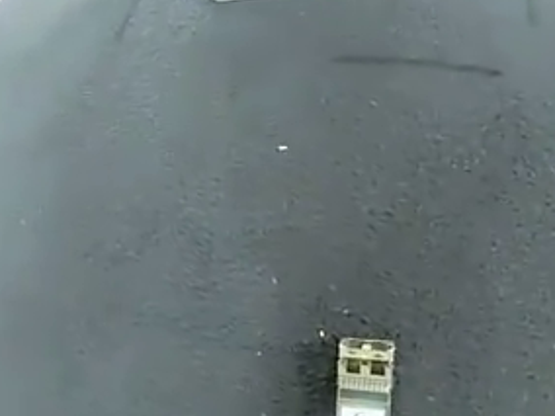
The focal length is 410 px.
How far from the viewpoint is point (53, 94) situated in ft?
0.573

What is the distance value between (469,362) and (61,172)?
6.57 inches

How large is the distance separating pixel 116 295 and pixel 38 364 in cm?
5.4

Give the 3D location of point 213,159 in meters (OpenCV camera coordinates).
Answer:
(-0.021, -0.016, 0.134)

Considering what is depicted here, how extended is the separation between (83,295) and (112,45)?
109 millimetres

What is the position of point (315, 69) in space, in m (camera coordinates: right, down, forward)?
(0.011, -0.046, 0.132)

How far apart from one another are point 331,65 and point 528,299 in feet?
0.311

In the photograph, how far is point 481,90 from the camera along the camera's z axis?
0.373 ft

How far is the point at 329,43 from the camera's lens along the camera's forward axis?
0.133m

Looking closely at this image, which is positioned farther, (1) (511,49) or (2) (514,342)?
(1) (511,49)

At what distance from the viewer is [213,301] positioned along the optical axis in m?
0.121

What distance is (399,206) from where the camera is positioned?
112 millimetres

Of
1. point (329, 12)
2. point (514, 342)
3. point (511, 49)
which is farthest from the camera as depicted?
point (329, 12)

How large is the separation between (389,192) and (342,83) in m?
0.040

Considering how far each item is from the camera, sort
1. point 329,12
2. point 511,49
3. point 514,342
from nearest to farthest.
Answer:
1. point 514,342
2. point 511,49
3. point 329,12

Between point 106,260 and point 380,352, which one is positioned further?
point 106,260

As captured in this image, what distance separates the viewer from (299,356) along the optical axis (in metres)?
0.110

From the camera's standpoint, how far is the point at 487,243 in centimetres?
10.2

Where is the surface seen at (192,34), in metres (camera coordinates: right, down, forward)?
(-0.036, -0.071, 0.153)

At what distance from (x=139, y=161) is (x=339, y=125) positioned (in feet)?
0.234

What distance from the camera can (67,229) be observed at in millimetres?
149

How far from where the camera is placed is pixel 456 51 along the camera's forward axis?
120 mm

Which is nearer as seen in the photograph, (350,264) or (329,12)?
(350,264)
